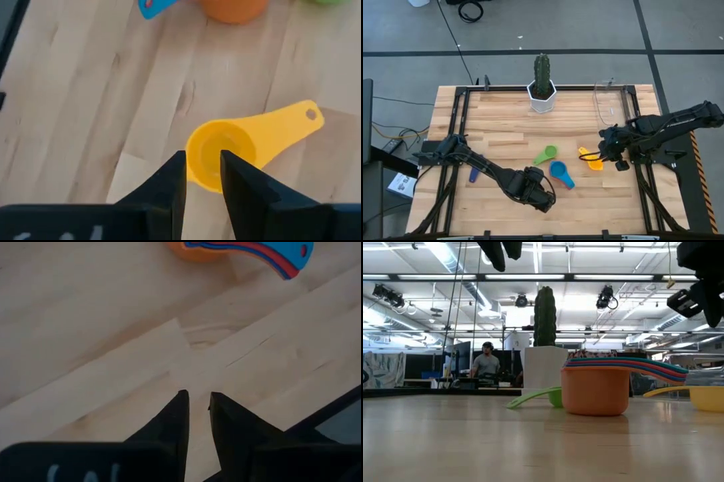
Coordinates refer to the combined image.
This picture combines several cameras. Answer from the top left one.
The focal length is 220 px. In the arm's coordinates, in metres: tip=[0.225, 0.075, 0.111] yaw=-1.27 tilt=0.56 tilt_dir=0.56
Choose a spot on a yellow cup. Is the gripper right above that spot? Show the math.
Yellow cup: pixel (206, 148)
Going straight down, the gripper lands at: (212, 159)
Offset right in the picture ≈ -0.005 m
Offset up in the picture ≈ 0.011 m
Picture right, in the arm's axes = (cos(yaw), sin(yaw)) = (cos(-1.27), sin(-1.27)) = (0.296, -0.955)
Picture up, in the arm's axes = (-sin(yaw), cos(yaw)) = (0.955, 0.296)
Move = offset right * picture right + offset up * picture up = -0.005 * (0.296, -0.955) + 0.011 * (0.955, 0.296) = (0.009, 0.008) m
Target = tip + move = (0.225, 0.075) + (0.009, 0.008) = (0.234, 0.083) m
Length of the move = sqrt(0.009^2 + 0.008^2) = 0.012 m
Lined up (within 0.02 m)? 0.012 < 0.02, so yes
